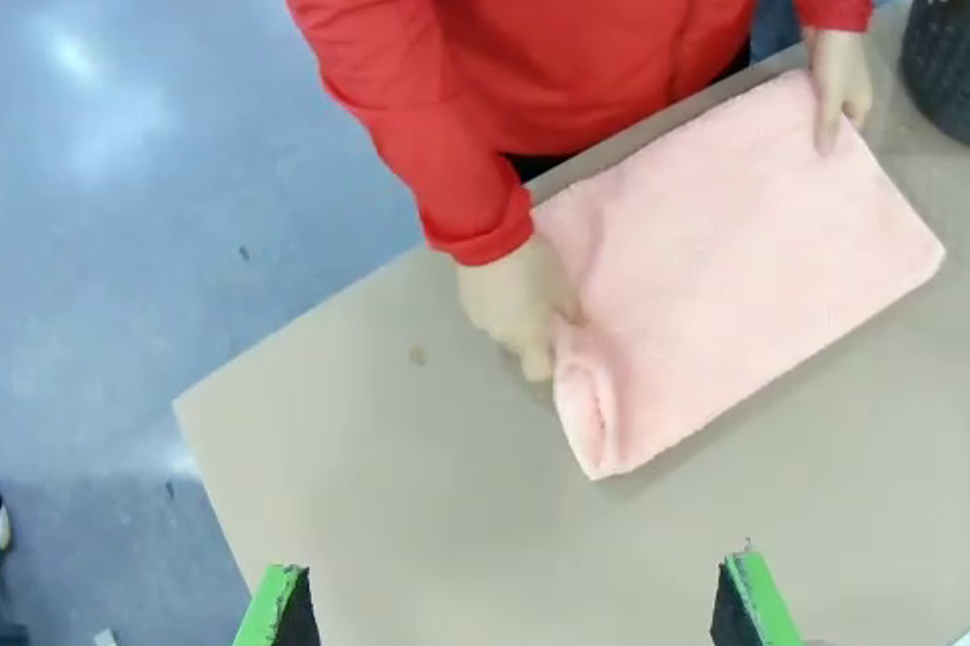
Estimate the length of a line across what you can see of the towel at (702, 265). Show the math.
Physical size ≈ 25.7 cm
Edges: (630, 154), (776, 378)
Size in pixels = √((776 - 630)² + (378 - 154)²) = 267 px
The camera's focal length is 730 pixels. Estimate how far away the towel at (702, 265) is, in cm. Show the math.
Distance from the camera = focal length · physical size / size in pixels = 730 · 25.7 / 267 = 70.3 cm
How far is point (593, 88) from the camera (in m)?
0.654
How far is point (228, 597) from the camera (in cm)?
156.6
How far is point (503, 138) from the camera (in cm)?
75.3
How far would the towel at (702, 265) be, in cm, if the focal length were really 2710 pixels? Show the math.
Distance from the camera = focal length · physical size / size in pixels = 2710 · 25.7 / 267 = 260.9 cm
